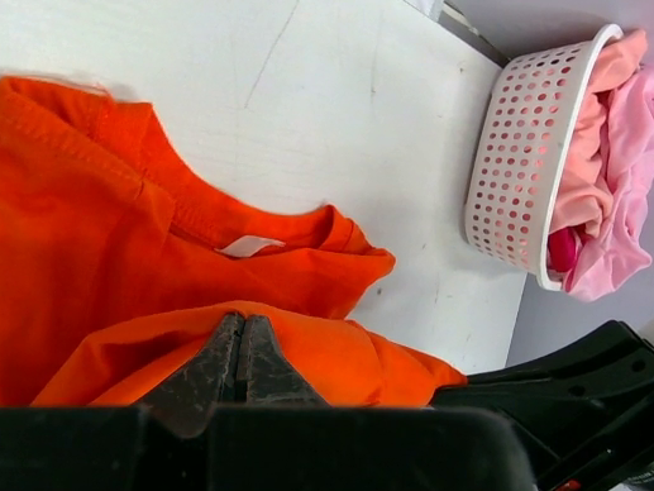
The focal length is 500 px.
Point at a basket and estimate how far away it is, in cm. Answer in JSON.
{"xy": [536, 95], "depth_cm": 43.0}
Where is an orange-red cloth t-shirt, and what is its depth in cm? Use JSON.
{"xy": [99, 279], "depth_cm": 22.2}
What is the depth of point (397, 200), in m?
0.405
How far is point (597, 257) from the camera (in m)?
0.483
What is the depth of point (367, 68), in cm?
33.8
